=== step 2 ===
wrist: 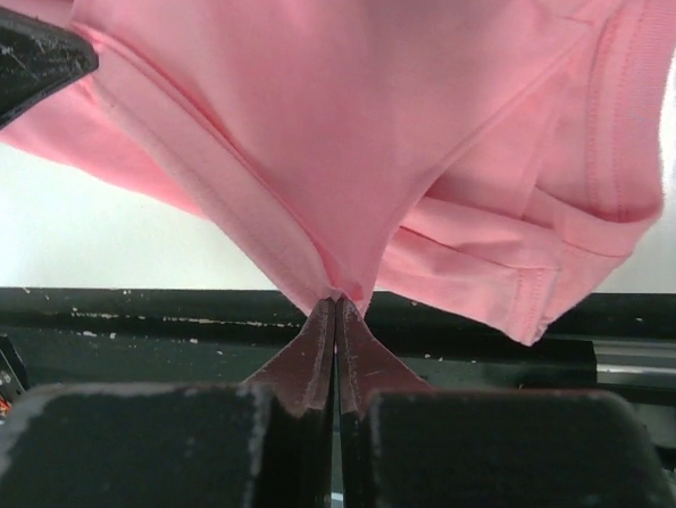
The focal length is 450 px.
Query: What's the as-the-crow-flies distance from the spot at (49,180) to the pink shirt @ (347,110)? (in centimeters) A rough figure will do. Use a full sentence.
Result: A string stretched from the spot at (49,180) to the pink shirt @ (347,110) would measure 22 cm.
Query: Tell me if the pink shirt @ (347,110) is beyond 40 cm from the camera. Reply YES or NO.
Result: NO.
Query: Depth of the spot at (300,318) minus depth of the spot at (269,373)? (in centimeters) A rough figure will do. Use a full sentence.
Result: Compared with the spot at (269,373), the spot at (300,318) is farther from the lens by 18 cm.
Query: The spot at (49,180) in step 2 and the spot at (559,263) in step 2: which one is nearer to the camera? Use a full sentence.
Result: When the spot at (49,180) in step 2 and the spot at (559,263) in step 2 are compared by distance to the camera, the closer is the spot at (559,263) in step 2.
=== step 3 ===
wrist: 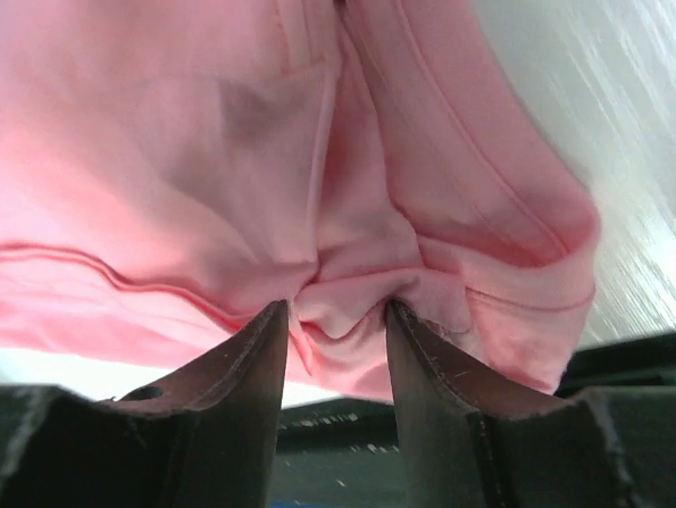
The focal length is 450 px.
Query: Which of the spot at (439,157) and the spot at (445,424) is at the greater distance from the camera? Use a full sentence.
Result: Out of the spot at (439,157) and the spot at (445,424), the one further from the camera is the spot at (439,157).
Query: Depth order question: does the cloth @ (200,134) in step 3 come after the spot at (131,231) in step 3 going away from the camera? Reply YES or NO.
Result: NO.
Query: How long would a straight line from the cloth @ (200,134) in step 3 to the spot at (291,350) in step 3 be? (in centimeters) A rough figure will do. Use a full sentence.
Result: The cloth @ (200,134) in step 3 and the spot at (291,350) in step 3 are 9 cm apart.
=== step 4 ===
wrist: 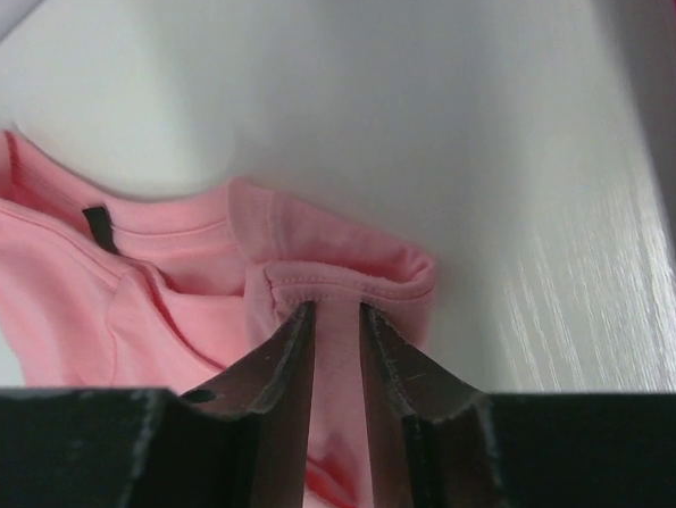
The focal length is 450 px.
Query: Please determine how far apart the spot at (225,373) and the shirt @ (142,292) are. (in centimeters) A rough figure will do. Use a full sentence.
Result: Measured in 3D, the distance from the spot at (225,373) to the shirt @ (142,292) is 12 cm.
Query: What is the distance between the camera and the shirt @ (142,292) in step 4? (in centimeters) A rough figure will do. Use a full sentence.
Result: The distance from the camera to the shirt @ (142,292) in step 4 comes out to 19 cm.
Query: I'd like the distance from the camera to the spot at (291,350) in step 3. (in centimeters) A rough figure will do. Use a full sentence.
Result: Looking through the camera, the spot at (291,350) in step 3 is about 18 cm away.
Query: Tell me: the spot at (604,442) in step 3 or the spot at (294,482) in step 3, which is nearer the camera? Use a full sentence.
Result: Between the spot at (604,442) in step 3 and the spot at (294,482) in step 3, the one that comes first in depth is the spot at (604,442) in step 3.
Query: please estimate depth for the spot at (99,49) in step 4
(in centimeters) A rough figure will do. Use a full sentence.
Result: The distance from the camera to the spot at (99,49) in step 4 comes out to 19 cm.
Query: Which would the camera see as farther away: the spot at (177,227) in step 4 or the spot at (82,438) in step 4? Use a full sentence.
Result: Comparing how far the spot at (177,227) in step 4 and the spot at (82,438) in step 4 are from the camera, the farther is the spot at (177,227) in step 4.
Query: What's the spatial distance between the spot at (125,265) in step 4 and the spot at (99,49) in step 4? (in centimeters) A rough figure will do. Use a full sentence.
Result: The Euclidean distance from the spot at (125,265) in step 4 to the spot at (99,49) in step 4 measures 9 cm.
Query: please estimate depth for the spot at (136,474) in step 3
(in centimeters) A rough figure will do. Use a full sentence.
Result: The distance between the lens and the spot at (136,474) in step 3 is 5 cm.
